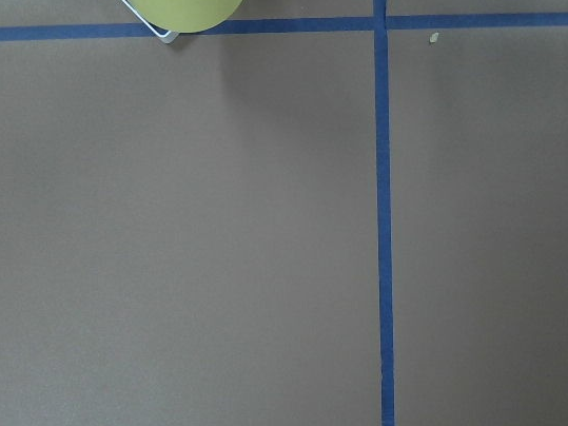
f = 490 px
The distance from the camera to pixel (35, 140) is 36.5 cm.
The distance between the lens and pixel (432, 218) is 37.1 cm.
The camera sees pixel (385, 158) at a depth of 36.9 cm.
The camera's distance to pixel (117, 178) comes out to 36.7 cm.
